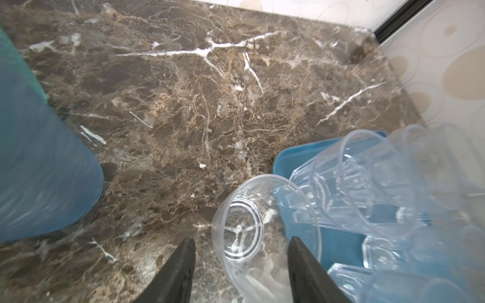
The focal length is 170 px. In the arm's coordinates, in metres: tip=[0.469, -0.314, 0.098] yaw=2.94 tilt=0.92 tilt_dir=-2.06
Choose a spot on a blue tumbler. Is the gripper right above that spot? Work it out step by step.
Blue tumbler: at (51, 173)
Spot straight below the gripper: (211, 238)
Error right in the picture ≈ -0.093 m
Error up in the picture ≈ 0.032 m
Picture right, in the arm's axes = (cos(yaw), sin(yaw)) = (cos(2.94), sin(2.94)) = (-0.980, 0.200)
Picture up, in the arm's axes = (-sin(yaw), cos(yaw)) = (-0.200, -0.980)
Move = error right × picture right + error up × picture up = -0.093 × (-0.980, 0.200) + 0.032 × (-0.200, -0.980) = (0.085, -0.050) m
New position = tip + move = (0.469, -0.314) + (0.085, -0.050) = (0.554, -0.364) m
Distance to move = √(0.085² + (-0.050)²) = 0.099 m
Lined up (within 0.02 m)? 0.099 ≥ 0.02, so no
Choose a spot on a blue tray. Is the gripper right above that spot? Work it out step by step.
Blue tray: at (341, 243)
Spot straight below the gripper: (211, 238)
Error right in the picture ≈ 0.164 m
Error up in the picture ≈ -0.008 m
Picture right, in the arm's axes = (cos(yaw), sin(yaw)) = (cos(2.94), sin(2.94)) = (-0.980, 0.200)
Picture up, in the arm's axes = (-sin(yaw), cos(yaw)) = (-0.200, -0.980)
Move = error right × picture right + error up × picture up = 0.164 × (-0.980, 0.200) + (-0.008) × (-0.200, -0.980) = (-0.159, 0.041) m
New position = tip + move = (0.469, -0.314) + (-0.159, 0.041) = (0.310, -0.273) m
Distance to move = √((-0.159)² + 0.041²) = 0.164 m
Lined up (within 0.02 m)? 0.164 ≥ 0.02, so no
